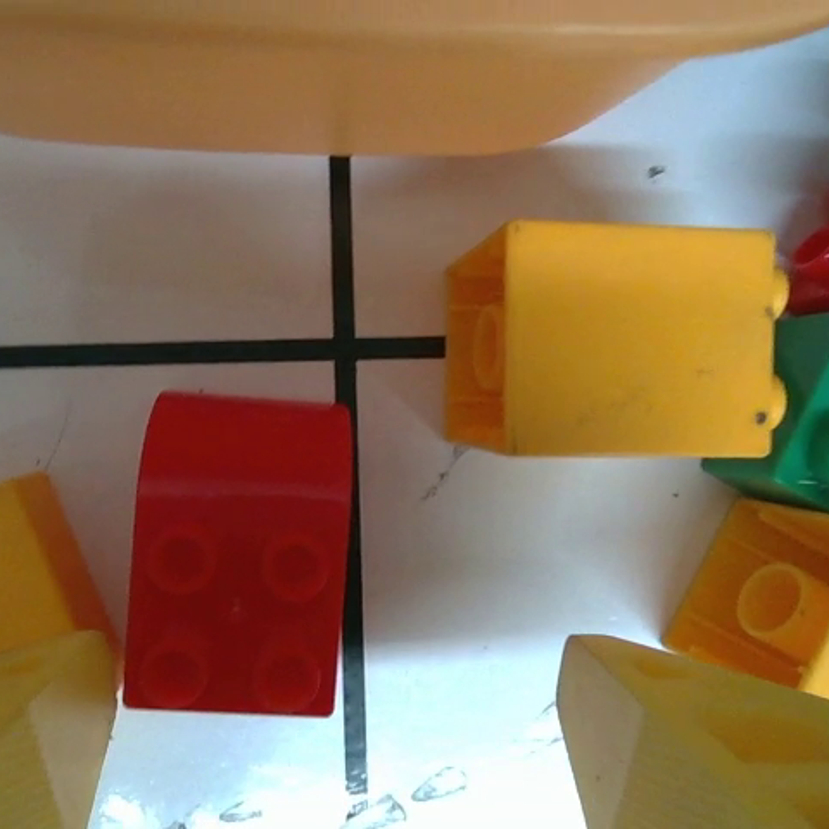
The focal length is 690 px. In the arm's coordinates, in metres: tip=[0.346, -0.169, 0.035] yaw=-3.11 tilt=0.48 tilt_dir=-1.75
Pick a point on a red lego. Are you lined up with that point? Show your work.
Red lego: pixel (239, 553)
Where the gripper would land: (331, 650)
Offset right in the picture ≈ -0.014 m
Offset up in the picture ≈ 0.014 m
Picture right, in the arm's axes = (cos(yaw), sin(yaw)) = (cos(-3.11), sin(-3.11)) = (-1.000, -0.032)
Picture up, in the arm's axes = (-sin(yaw), cos(yaw)) = (0.032, -1.000)
Move = offset right × picture right + offset up × picture up = -0.014 × (-1.000, -0.032) + 0.014 × (0.032, -1.000) = (0.014, -0.014) m
New position = tip + move = (0.346, -0.169) + (0.014, -0.014) = (0.360, -0.183) m
Length of the move = √(0.014² + (-0.014)²) = 0.01980 m
Lined up (within 0.02 m)? 0.01980 < 0.02, so yes
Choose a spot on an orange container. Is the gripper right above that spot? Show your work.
Orange container: pixel (330, 71)
Where the gripper would land: (331, 650)
Offset right in the picture ≈ -0.004 m
Offset up in the picture ≈ 0.071 m
Picture right, in the arm's axes = (cos(yaw), sin(yaw)) = (cos(-3.11), sin(-3.11)) = (-1.000, -0.032)
Picture up, in the arm's axes = (-sin(yaw), cos(yaw)) = (0.032, -1.000)
Move = offset right × picture right + offset up × picture up = -0.004 × (-1.000, -0.032) + 0.071 × (0.032, -1.000) = (0.006, -0.071) m
New position = tip + move = (0.346, -0.169) + (0.006, -0.071) = (0.352, -0.240) m
Length of the move = √(0.006² + (-0.071)²) = 0.071 m
Lined up (within 0.02 m)? 0.071 ≥ 0.02, so no
